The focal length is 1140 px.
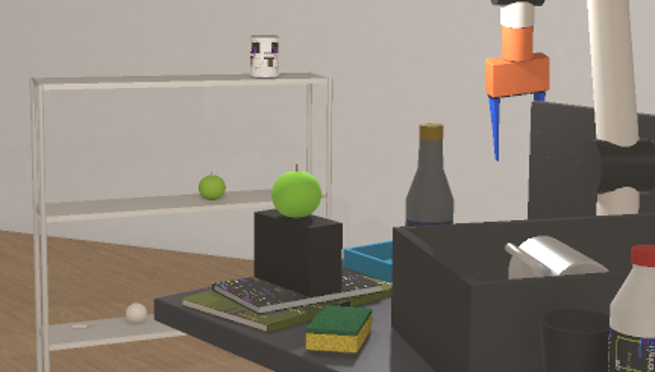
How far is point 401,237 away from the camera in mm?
1306

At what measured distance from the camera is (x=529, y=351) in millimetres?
1117

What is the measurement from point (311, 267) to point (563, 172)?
644 millimetres

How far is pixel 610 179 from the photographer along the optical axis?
1.519 m

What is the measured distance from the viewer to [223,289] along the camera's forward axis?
1.449m

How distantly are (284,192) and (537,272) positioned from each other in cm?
37.6

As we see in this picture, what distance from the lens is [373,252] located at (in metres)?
1.651

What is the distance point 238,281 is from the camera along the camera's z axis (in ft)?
4.862

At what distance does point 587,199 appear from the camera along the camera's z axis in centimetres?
184.9

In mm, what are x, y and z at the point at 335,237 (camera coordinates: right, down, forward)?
(11, 64, 1420)

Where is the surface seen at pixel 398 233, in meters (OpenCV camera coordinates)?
(0.081, 0.054, 1.317)

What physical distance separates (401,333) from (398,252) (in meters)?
0.092

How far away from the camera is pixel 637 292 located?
0.982 metres

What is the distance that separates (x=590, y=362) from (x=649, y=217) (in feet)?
1.399

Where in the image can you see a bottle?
[643, 359]
